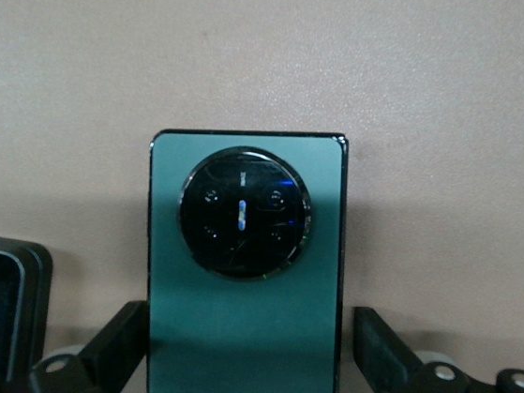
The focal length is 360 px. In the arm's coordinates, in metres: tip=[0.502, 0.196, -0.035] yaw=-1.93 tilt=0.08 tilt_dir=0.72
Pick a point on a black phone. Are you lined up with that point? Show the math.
Black phone: pixel (2, 304)
Going straight down, the gripper lands at: (253, 309)
Gap right in the image ≈ -0.088 m
Gap up in the image ≈ 0.016 m
Image right, in the arm's axes = (cos(yaw), sin(yaw)) = (cos(-1.93), sin(-1.93)) = (-0.352, -0.936)
Image up, in the arm's axes = (-sin(yaw), cos(yaw)) = (0.936, -0.352)
Move = gap right · image right + gap up · image up = -0.088 · (-0.352, -0.936) + 0.016 · (0.936, -0.352) = (0.046, 0.077) m
Target = tip + move = (0.502, 0.196) + (0.046, 0.077) = (0.548, 0.273) m
Length of the move = √(0.046² + 0.077²) = 0.090 m
Lined up (within 0.02 m)? 0.090 ≥ 0.02, so no
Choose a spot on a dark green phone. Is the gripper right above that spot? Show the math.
Dark green phone: pixel (245, 271)
Going straight down, the gripper lands at: (253, 309)
Gap right in the image ≈ 0.003 m
Gap up in the image ≈ 0.030 m
Image right, in the arm's axes = (cos(yaw), sin(yaw)) = (cos(-1.93), sin(-1.93)) = (-0.352, -0.936)
Image up, in the arm's axes = (-sin(yaw), cos(yaw)) = (0.936, -0.352)
Move = gap right · image right + gap up · image up = 0.003 · (-0.352, -0.936) + 0.030 · (0.936, -0.352) = (0.027, -0.013) m
Target = tip + move = (0.502, 0.196) + (0.027, -0.013) = (0.529, 0.183) m
Length of the move = √(0.027² + (-0.013)²) = 0.030 m
Lined up (within 0.02 m)? 0.030 ≥ 0.02, so no
